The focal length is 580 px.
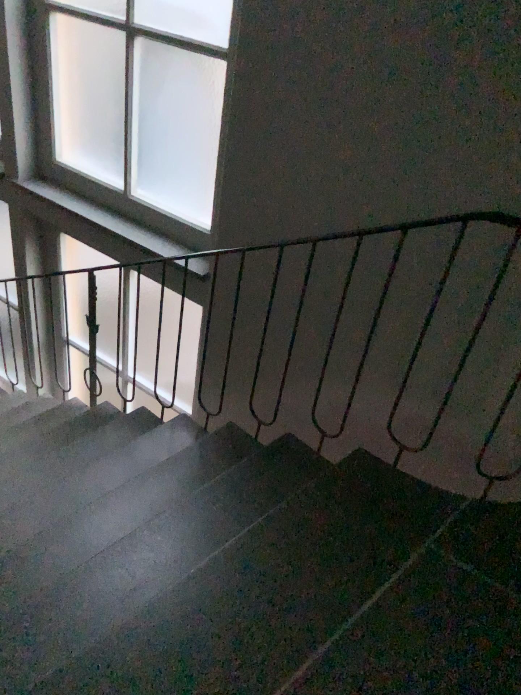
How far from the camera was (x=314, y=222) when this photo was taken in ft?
7.66

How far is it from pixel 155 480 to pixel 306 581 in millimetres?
854

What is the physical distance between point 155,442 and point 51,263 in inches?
72.2

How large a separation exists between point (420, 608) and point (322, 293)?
4.06 ft

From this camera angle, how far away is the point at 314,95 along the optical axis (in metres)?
2.12

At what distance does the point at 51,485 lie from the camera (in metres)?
2.37

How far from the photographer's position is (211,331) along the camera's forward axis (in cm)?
288

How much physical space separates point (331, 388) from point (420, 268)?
66 cm

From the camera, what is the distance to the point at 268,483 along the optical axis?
200cm

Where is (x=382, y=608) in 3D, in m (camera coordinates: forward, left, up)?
(1.50, -0.32, -0.70)

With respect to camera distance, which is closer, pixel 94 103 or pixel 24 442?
pixel 24 442

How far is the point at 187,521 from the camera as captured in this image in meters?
1.87

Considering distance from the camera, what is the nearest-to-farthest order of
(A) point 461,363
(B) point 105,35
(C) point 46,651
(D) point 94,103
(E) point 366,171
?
(C) point 46,651 < (A) point 461,363 < (E) point 366,171 < (B) point 105,35 < (D) point 94,103

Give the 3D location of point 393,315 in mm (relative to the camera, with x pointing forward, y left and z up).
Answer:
(2213, -514, 96)

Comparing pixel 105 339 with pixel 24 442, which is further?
pixel 105 339

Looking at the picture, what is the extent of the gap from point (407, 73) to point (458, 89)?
18 cm

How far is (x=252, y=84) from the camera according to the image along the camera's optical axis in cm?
229

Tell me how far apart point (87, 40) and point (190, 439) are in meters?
2.16

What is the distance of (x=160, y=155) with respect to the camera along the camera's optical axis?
9.96 feet

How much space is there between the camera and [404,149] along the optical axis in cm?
200

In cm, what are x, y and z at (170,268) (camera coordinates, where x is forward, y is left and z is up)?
(312, 48, 39)

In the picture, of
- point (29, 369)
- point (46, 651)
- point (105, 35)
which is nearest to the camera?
point (46, 651)
